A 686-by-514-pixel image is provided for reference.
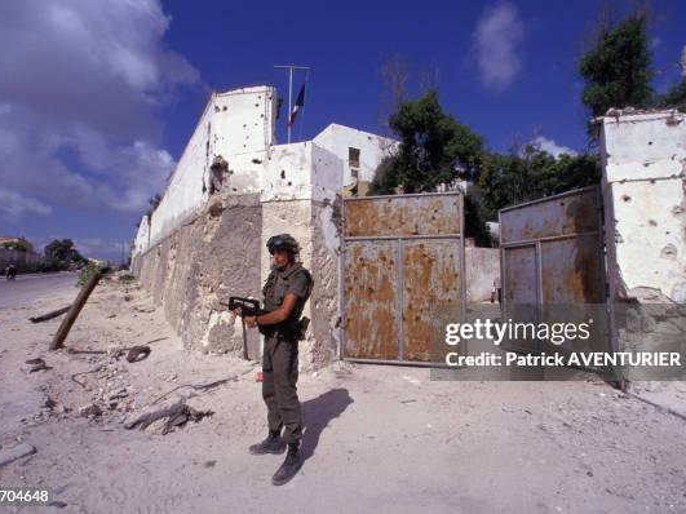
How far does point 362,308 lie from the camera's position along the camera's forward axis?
4.98m

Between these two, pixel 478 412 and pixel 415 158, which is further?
pixel 415 158

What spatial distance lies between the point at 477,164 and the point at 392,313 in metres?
16.1

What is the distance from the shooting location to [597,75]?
14350 mm

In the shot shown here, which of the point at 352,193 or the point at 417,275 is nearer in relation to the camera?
the point at 417,275

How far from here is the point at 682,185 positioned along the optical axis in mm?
3698

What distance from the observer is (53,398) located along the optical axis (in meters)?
3.73

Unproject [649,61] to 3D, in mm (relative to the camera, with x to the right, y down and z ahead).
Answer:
(11199, -7152, 13440)

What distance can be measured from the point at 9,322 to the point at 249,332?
6.38 m

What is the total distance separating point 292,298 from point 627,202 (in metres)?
3.57

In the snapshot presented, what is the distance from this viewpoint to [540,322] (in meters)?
5.10

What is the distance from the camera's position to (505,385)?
4178 millimetres

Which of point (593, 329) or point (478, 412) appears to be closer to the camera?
point (478, 412)

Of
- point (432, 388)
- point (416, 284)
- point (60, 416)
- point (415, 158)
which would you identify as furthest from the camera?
point (415, 158)

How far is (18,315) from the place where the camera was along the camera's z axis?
29.5 ft

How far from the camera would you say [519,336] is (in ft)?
18.5

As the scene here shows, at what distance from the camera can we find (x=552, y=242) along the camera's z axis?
16.2 ft

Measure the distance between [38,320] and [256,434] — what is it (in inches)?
269

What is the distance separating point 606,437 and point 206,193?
5.45 metres

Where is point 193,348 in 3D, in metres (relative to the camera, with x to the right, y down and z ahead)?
(-1.98, 1.21, 5.14)

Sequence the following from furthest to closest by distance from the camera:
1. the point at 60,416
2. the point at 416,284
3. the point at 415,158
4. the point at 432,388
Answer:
1. the point at 415,158
2. the point at 416,284
3. the point at 432,388
4. the point at 60,416

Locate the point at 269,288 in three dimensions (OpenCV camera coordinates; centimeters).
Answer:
(-54, 23, 286)

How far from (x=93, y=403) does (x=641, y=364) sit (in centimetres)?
531
